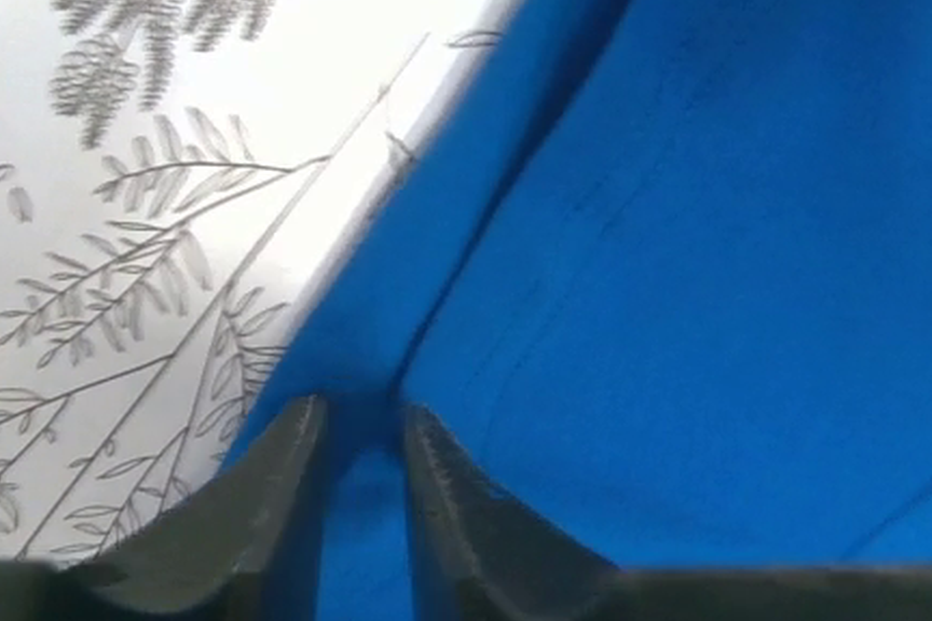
Prompt: How long is a straight line from the fingertips to the blue fabric at (723,266)?
Response: 7.6 cm

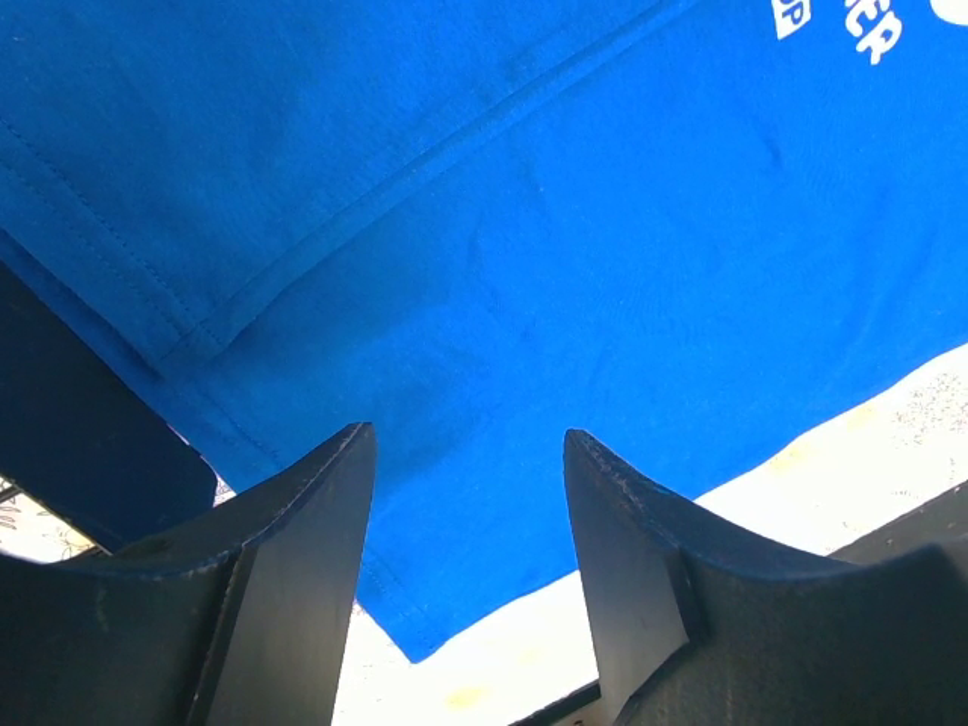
Prompt: How long is a straight line from the fingertips to the blue fabric at (481,227)?
Response: 7.3 cm

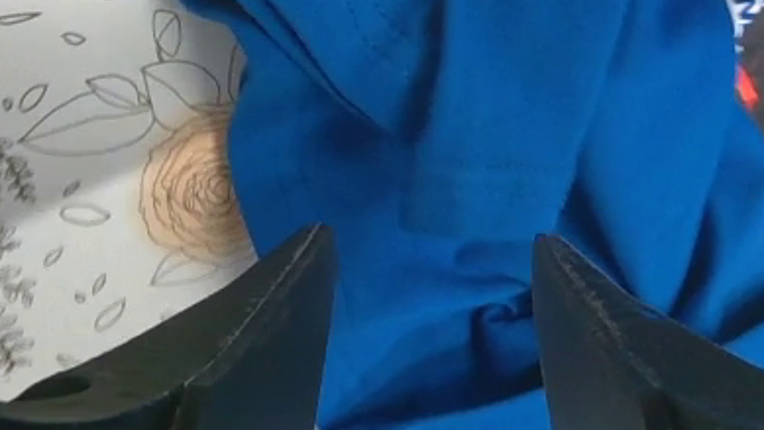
Prompt: How long is a straight line from the fingertips to the blue fabric at (476,10)?
Response: 5.0 cm

